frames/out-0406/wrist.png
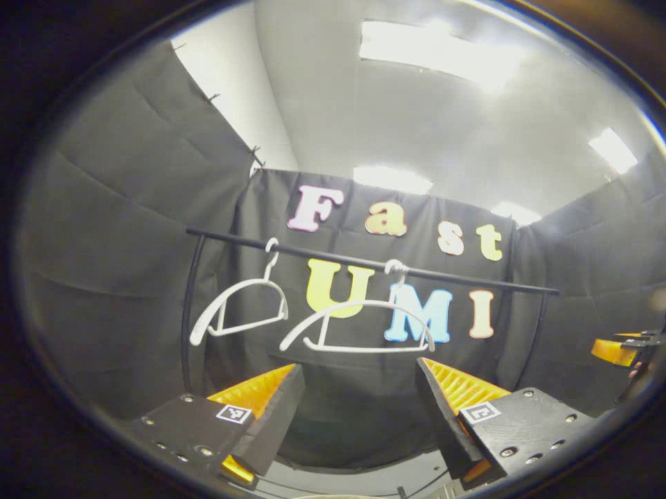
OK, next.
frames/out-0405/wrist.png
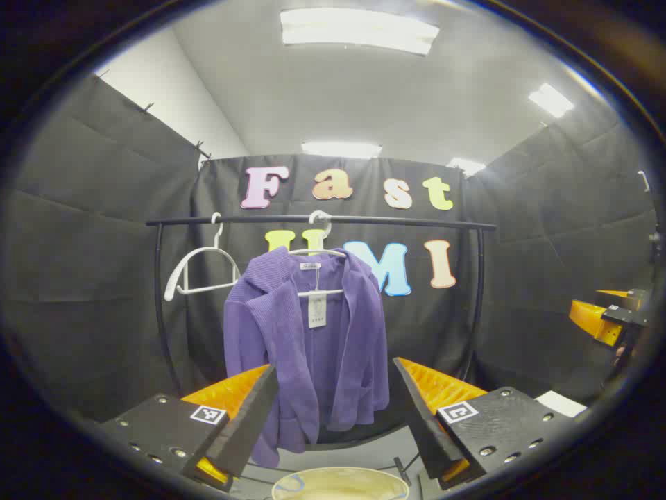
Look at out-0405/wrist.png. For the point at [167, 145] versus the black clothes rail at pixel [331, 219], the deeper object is the point at [167, 145].
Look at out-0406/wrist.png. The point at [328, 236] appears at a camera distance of 109 centimeters.
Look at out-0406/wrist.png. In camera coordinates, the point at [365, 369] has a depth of 81 centimeters.
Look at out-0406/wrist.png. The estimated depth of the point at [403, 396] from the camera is 74 centimeters.
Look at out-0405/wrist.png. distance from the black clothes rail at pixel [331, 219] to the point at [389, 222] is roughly 14 centimeters
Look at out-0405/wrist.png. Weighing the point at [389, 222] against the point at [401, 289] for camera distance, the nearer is the point at [389, 222].
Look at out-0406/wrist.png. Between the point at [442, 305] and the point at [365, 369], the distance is 47 centimeters.
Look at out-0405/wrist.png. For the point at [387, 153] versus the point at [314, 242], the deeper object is the point at [387, 153].
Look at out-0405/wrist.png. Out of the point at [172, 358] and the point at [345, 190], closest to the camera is the point at [172, 358].
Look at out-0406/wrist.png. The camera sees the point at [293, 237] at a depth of 111 centimeters.
